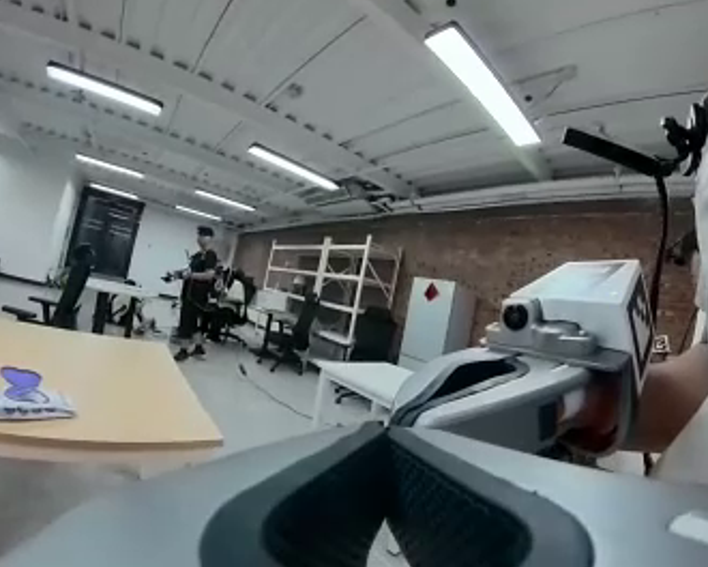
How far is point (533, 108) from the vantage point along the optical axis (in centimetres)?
220.8

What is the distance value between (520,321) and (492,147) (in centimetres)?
343.7

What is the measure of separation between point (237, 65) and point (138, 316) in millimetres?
4090

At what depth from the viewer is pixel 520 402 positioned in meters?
0.13

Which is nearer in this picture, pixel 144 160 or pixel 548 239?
pixel 548 239

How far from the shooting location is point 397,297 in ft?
15.05

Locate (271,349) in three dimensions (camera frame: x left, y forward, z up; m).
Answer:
(1.450, 5.563, -1.148)

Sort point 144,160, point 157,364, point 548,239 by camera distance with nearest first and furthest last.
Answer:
point 157,364, point 548,239, point 144,160

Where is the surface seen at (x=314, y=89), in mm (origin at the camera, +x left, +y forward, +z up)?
(396, 2734, 1815)

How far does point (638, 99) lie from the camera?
5.408 feet

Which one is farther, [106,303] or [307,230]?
[307,230]

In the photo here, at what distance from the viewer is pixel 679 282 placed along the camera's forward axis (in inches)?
82.79

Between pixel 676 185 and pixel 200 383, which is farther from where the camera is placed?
pixel 200 383

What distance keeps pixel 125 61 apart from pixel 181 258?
471.0 cm

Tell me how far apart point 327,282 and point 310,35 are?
387.6 centimetres

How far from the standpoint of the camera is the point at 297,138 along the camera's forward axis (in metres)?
3.47

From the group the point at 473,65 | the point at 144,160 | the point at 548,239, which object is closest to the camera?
the point at 473,65

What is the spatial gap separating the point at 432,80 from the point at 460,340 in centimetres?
259.9

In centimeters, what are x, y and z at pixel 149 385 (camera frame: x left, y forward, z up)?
(71.1, 100.9, -35.5)

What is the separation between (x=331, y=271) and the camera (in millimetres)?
5417

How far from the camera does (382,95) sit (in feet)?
8.61

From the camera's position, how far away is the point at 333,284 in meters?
5.42

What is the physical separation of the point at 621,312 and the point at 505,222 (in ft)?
12.53
